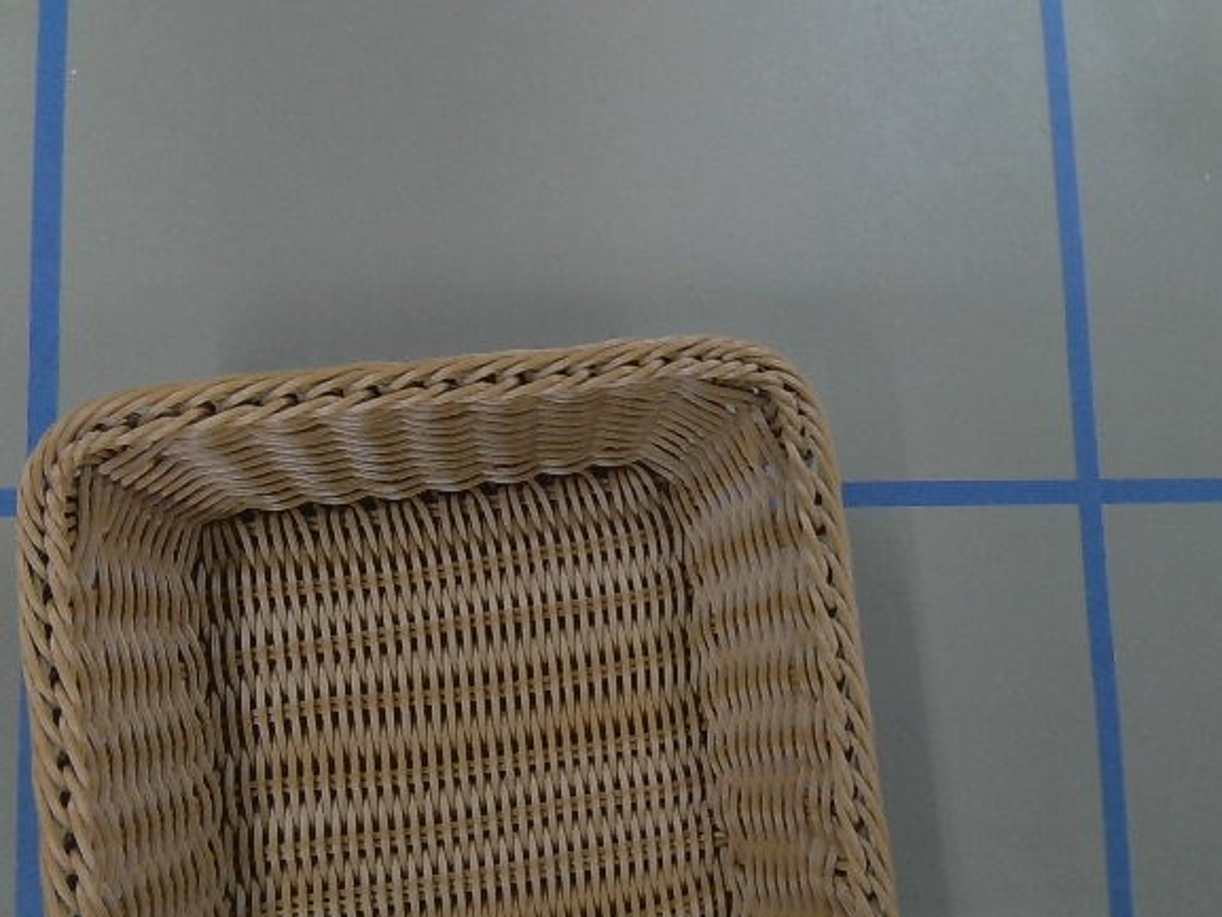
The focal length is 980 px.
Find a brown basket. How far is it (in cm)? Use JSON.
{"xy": [447, 678], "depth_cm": 34.8}
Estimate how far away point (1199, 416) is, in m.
0.411
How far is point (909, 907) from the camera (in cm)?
37.3
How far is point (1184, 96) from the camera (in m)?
0.426
